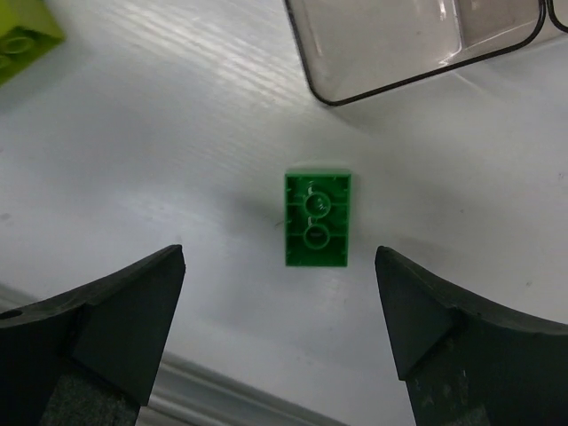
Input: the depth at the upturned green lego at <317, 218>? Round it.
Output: 17 centimeters.
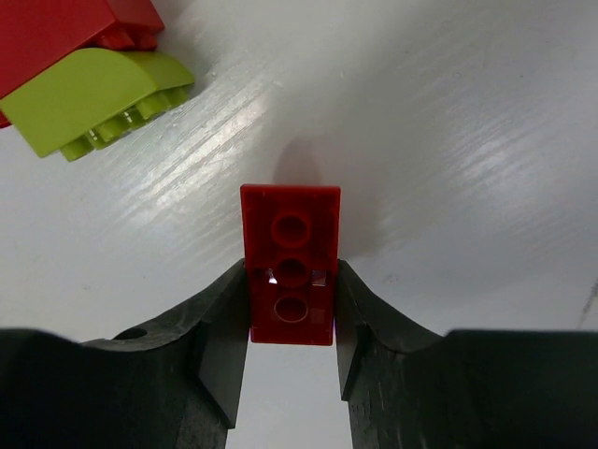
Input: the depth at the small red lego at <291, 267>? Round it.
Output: 13 centimeters.
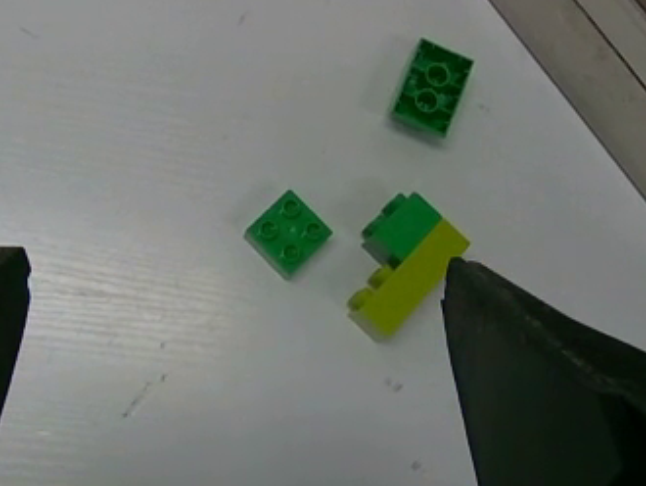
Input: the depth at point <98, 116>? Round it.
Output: 39 centimeters.
